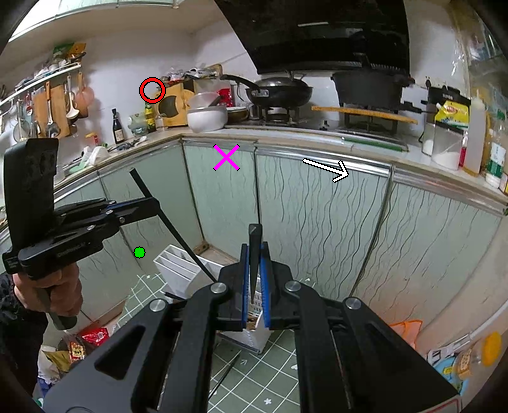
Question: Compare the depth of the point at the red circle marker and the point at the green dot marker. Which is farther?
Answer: Probably the point at the red circle marker.

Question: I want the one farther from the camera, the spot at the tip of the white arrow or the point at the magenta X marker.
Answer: I think the point at the magenta X marker.

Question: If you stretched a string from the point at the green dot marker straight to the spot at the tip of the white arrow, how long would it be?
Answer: That's roughly 96.3 cm.

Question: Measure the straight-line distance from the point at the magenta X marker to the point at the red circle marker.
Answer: It's about 97.7 cm.

